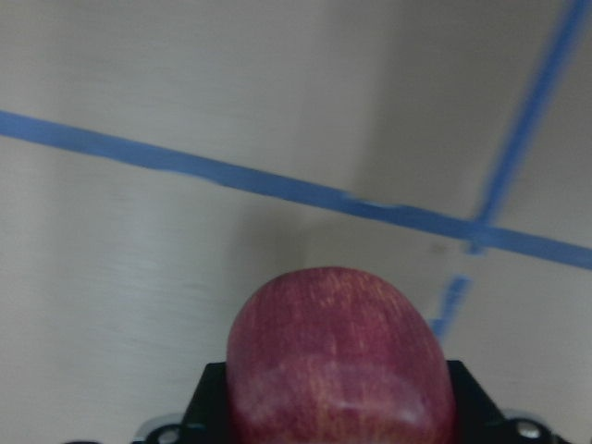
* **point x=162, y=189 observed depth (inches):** 7
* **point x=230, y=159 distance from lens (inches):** 7
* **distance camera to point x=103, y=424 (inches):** 9
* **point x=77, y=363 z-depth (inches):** 8
